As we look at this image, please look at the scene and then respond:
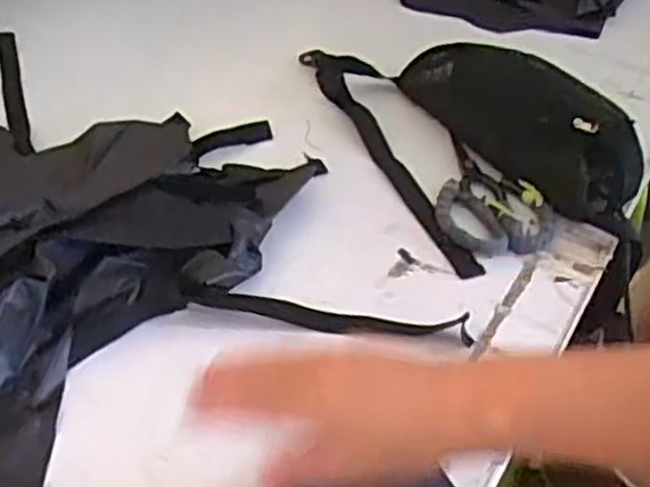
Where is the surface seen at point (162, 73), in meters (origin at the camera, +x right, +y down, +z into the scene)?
(-0.203, -0.213, 0.976)

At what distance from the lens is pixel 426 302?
0.63 meters

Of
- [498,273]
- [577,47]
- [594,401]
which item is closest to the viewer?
[594,401]

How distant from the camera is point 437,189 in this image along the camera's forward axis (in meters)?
0.73

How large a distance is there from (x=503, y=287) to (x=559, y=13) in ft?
1.71

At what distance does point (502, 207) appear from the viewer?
70.0cm

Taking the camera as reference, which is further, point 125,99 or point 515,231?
point 125,99

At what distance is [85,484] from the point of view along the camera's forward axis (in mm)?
504

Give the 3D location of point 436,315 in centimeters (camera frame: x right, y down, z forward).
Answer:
(8.9, 5.7, 62.0)

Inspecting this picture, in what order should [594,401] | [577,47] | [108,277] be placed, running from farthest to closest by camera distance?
1. [577,47]
2. [108,277]
3. [594,401]

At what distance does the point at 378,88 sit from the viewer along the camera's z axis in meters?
0.85

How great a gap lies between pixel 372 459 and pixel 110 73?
736 millimetres

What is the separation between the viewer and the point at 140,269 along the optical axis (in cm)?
60.0

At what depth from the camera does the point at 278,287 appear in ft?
2.02

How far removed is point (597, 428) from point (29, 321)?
37.4 cm

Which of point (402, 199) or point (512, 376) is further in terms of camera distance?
point (402, 199)

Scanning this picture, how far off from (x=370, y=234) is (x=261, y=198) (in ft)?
0.34

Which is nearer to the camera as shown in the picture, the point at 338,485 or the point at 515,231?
the point at 338,485

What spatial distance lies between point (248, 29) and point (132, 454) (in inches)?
28.42

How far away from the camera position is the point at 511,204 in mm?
705

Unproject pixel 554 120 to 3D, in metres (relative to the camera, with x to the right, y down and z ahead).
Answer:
(0.208, -0.112, 0.707)

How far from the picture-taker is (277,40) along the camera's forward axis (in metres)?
1.09

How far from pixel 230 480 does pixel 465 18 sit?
28.04 inches
